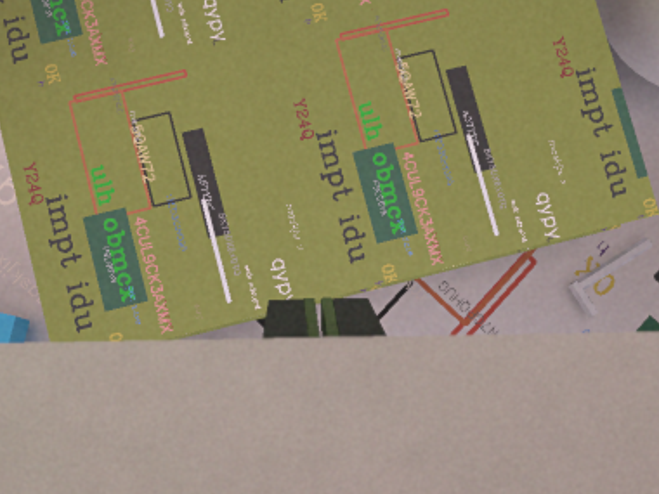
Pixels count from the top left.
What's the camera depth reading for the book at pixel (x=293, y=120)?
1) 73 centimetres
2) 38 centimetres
2) 38 centimetres
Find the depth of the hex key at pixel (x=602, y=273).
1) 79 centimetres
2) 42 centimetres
2) 42 centimetres
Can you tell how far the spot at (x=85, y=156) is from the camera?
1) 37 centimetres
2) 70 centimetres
1) 37 centimetres
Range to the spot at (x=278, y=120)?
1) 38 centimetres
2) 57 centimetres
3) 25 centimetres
1) 38 centimetres
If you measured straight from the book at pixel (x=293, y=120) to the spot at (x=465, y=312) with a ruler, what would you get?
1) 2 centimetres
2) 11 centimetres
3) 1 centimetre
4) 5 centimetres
2) 11 centimetres
